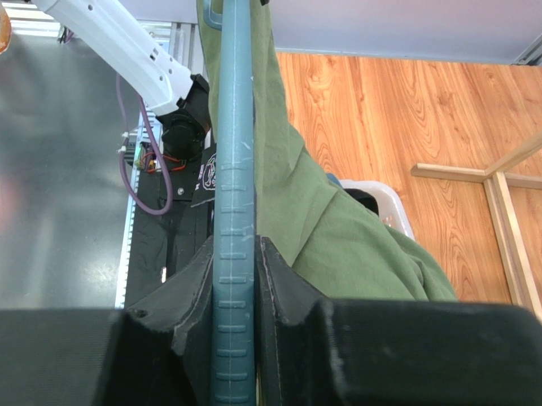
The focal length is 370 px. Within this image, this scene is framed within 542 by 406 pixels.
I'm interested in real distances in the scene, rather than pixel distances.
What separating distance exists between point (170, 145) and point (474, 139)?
57.7 centimetres

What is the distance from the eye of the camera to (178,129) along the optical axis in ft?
1.659

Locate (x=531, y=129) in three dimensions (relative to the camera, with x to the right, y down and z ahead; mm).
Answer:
(517, -147, 770)

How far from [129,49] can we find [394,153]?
0.492 m

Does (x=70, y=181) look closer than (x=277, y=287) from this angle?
No

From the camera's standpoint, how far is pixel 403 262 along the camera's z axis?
0.390 m

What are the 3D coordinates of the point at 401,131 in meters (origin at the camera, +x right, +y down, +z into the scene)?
(0.246, -0.136, 0.718)

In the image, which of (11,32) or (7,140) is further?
(11,32)

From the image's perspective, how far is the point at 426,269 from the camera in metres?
0.438

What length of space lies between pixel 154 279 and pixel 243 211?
453 millimetres

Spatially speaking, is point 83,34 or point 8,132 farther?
point 8,132

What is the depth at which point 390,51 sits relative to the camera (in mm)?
848

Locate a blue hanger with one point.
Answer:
(234,168)

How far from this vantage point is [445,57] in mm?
874

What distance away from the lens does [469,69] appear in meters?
0.817

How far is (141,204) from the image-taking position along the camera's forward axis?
1.822ft

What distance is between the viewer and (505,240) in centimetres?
63.2

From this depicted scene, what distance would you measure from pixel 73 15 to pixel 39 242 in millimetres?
332
